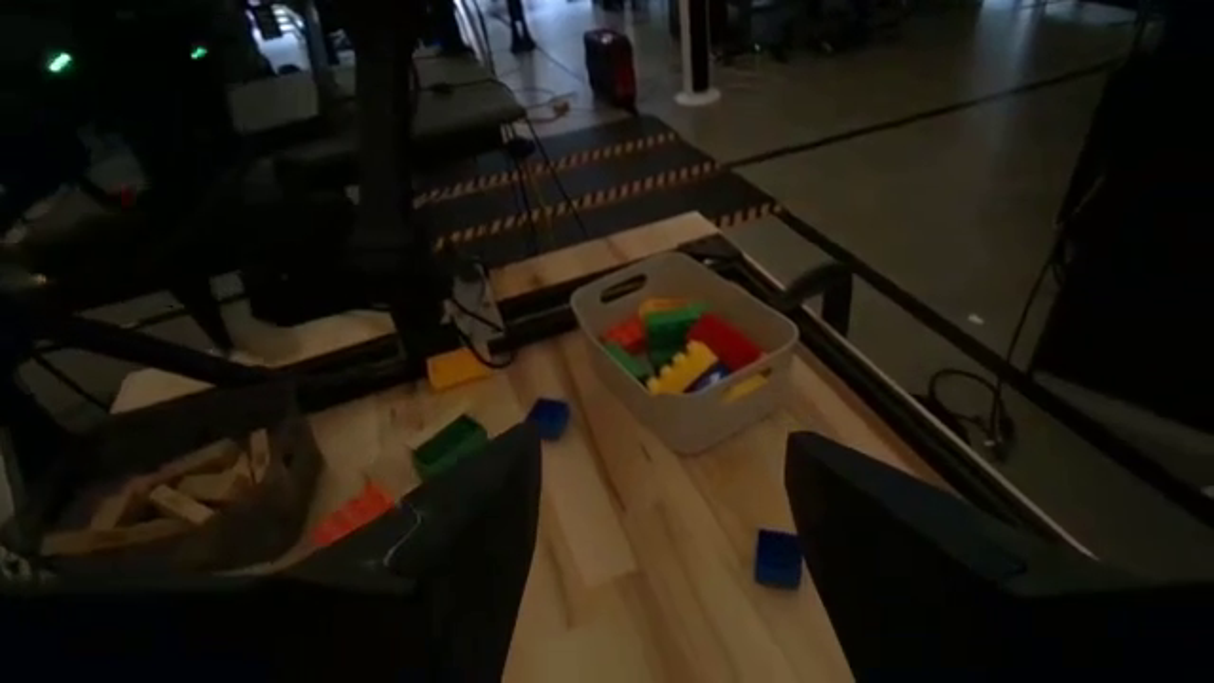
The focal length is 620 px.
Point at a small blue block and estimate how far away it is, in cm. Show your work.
Pixel: (778, 549)
Endpoints: (778, 532), (778, 587)
Span in pixels = 587 - 532 = 55 px
Actual span ≈ 3.7 cm
Depth = focal length × actual span / span in pixels = 620 × 3.7 / 55 = 41.7 cm
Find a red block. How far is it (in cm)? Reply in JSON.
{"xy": [714, 332], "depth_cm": 56.4}
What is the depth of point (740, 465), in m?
0.523
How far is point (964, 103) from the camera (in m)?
3.165
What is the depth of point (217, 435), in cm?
57.8
